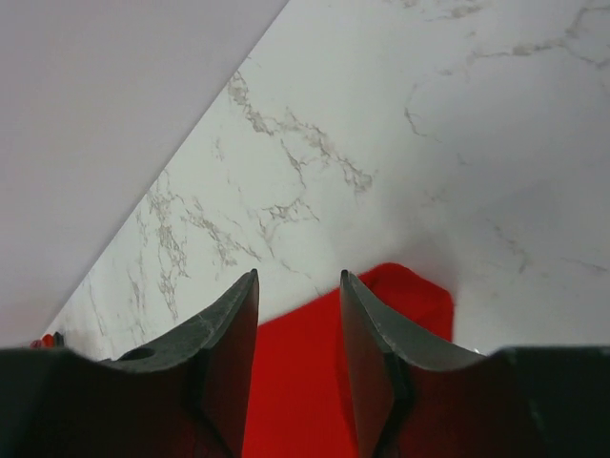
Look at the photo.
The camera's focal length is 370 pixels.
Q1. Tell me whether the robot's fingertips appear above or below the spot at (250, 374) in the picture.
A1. In the picture, the robot's fingertips are above the spot at (250, 374).

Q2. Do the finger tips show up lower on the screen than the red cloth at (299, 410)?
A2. No.

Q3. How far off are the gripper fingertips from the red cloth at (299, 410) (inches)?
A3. Around 4.3 inches, I'd say.

